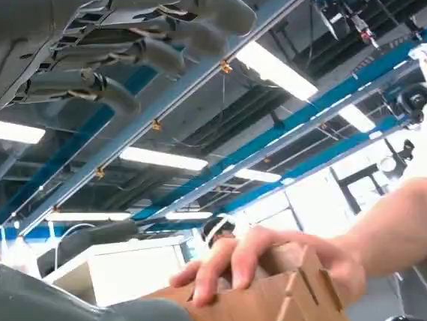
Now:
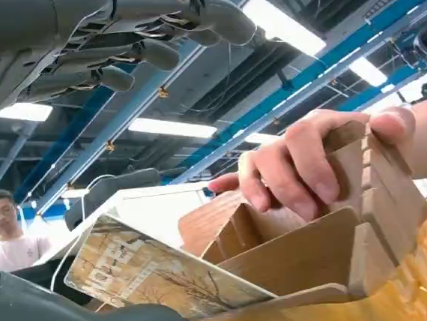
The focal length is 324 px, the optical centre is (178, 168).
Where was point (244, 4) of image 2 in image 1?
[240, 48]
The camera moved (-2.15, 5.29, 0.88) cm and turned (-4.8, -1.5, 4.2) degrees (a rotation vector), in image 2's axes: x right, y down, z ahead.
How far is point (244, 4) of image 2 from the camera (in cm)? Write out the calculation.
In image 1: (240, 48)
Lens distortion: small
Corrected for the turn = (240, 48) rotated by (4.8, 1.5, -4.2) degrees = (241, 11)
Parallax in y = 11 - 4 = 7 px, too small to triangulate
Depth by eye ~ 246.8 cm
